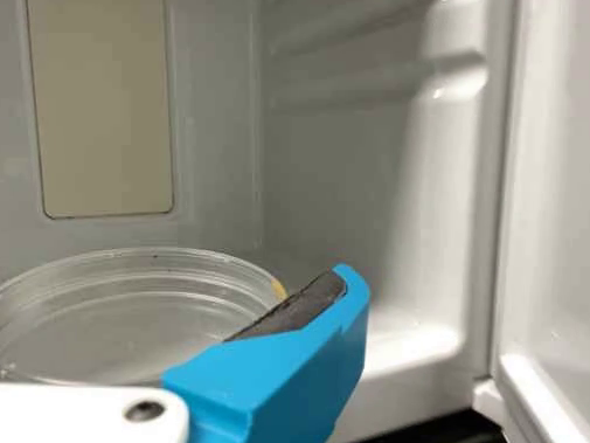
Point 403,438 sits 9.3 inches from the camera.
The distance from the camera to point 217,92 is 17.0 inches.
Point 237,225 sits 18.0 inches from the camera.
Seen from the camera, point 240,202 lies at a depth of 17.9 inches.
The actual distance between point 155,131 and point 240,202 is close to 3.6 inches.
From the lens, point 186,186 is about 17.2 inches away.
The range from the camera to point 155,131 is 16.3 inches.
